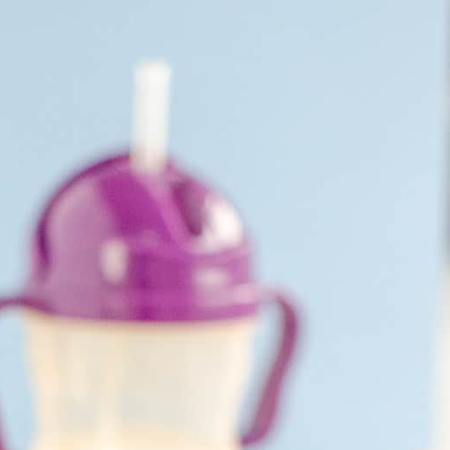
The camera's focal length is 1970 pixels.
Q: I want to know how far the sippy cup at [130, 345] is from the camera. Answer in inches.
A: That's 26.3 in.
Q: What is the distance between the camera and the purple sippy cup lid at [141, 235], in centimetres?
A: Roughly 60.2 cm from the viewpoint.
